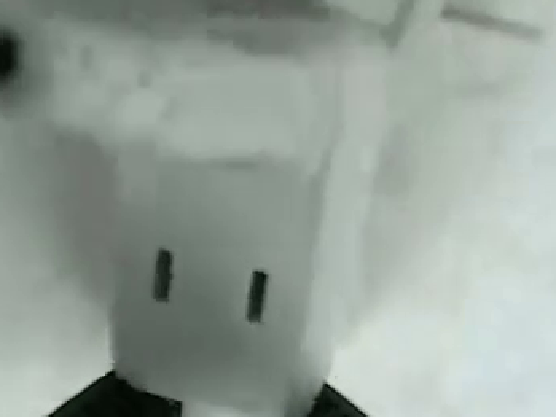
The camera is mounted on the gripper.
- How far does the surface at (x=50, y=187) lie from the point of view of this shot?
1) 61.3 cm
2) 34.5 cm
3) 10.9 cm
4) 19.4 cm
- 3
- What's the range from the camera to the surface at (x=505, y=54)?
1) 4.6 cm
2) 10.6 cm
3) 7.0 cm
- 2
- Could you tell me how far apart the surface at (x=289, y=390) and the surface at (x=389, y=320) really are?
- 2.3 cm
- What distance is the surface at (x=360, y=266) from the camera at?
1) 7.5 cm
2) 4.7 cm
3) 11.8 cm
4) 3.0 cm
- 3
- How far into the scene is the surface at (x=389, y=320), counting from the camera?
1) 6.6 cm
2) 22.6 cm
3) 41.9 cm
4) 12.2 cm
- 4
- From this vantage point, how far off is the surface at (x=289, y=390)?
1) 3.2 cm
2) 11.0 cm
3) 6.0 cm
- 2
